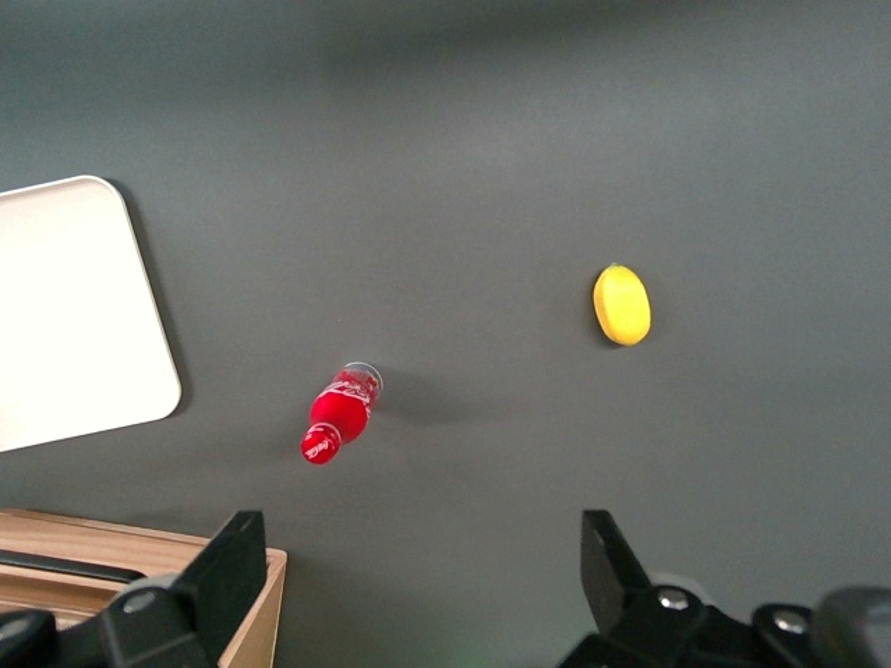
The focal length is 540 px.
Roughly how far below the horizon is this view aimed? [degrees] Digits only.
82
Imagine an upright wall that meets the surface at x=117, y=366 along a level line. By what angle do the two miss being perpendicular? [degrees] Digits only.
0
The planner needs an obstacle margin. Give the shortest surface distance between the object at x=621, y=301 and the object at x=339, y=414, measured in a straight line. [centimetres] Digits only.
23.6
